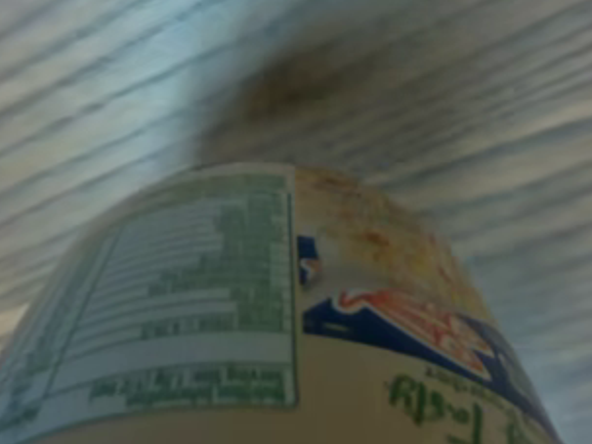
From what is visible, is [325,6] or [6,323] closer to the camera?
[325,6]

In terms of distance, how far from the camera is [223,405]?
0.055 meters

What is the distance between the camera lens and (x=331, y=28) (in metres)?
0.158

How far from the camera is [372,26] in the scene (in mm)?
157

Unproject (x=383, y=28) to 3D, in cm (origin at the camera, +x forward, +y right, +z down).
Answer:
(15.8, 2.2, -4.8)

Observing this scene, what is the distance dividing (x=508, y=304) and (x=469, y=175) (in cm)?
3.9

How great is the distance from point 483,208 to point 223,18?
84mm

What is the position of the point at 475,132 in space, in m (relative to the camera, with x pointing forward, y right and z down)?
(0.166, 0.046, -0.023)

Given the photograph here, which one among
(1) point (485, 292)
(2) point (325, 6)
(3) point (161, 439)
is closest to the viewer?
(3) point (161, 439)

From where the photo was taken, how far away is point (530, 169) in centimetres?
16.8

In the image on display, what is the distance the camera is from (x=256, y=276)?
6.8 cm

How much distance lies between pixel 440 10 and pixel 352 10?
2.1 centimetres

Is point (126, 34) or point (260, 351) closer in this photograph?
point (260, 351)

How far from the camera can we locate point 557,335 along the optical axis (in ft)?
0.602

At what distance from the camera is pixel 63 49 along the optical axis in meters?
0.160

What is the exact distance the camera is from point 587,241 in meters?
0.174

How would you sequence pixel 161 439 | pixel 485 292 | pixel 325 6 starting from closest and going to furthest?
pixel 161 439, pixel 325 6, pixel 485 292

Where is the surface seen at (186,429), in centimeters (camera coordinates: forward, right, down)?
(5.4, -0.9, 1.7)

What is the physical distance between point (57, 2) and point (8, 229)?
6.5cm

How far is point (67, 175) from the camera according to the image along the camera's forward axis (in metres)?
0.171

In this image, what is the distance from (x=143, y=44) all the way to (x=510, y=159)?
10.0 cm

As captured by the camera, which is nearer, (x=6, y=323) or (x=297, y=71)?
(x=297, y=71)

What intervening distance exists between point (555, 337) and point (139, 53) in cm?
13.8
